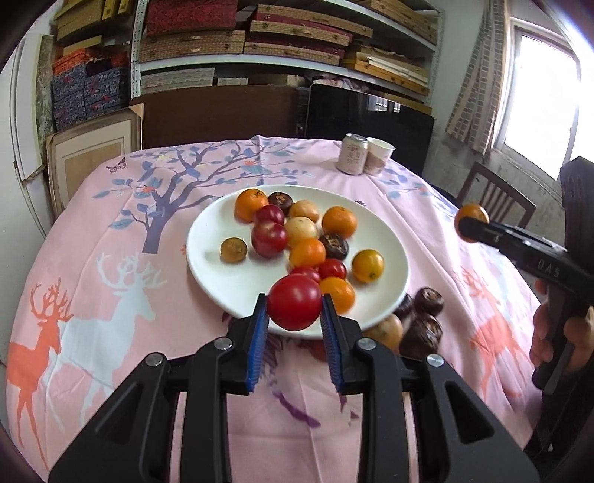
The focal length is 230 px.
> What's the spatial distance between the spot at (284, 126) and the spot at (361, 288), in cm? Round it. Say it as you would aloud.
One hundred twelve centimetres.
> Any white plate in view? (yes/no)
Yes.
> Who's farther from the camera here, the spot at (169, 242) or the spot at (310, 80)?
The spot at (310, 80).
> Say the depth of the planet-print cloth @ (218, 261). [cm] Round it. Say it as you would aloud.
Not in this picture.
